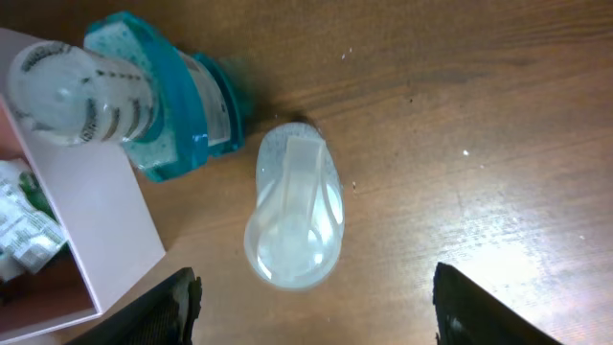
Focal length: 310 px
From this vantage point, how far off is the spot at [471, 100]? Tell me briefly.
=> From the viewpoint of this photo, the spot at [471, 100] is 258 millimeters away.
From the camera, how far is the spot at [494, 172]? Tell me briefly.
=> The z-distance from the camera to the spot at [494, 172] is 269 millimeters.
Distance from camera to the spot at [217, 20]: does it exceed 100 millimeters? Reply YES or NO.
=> YES
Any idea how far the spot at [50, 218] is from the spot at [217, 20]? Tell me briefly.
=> The straight-line distance between the spot at [50, 218] and the spot at [217, 20] is 214 millimeters.
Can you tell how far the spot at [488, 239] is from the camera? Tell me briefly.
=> In camera coordinates, the spot at [488, 239] has a depth of 280 millimeters.
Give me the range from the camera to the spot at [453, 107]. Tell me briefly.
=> The spot at [453, 107] is at a depth of 259 millimeters.
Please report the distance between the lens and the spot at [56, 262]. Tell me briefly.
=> Measured from the camera, the spot at [56, 262] is 284 millimeters away.
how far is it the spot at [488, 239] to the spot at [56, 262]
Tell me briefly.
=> The spot at [488, 239] and the spot at [56, 262] are 398 millimeters apart.
